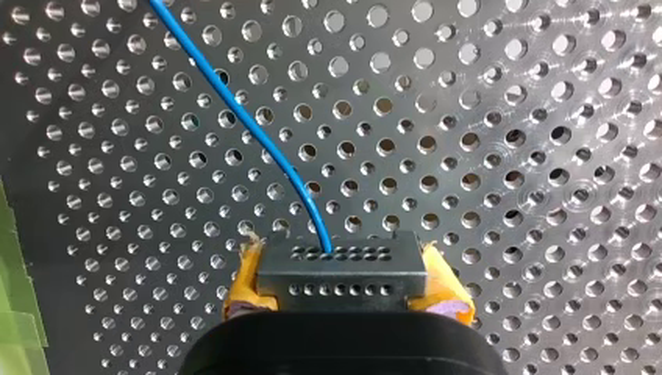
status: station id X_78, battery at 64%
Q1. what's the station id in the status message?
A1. the station id is X_78.

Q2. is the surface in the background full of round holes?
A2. yes, it's covered in round holes.

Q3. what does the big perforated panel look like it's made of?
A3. it looks like it's made of shiny metal.

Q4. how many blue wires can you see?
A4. just one

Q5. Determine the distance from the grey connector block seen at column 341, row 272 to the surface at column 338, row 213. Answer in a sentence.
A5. The segment joining the grey connector block seen at column 341, row 272 and the surface at column 338, row 213 has a length of 130 mm.

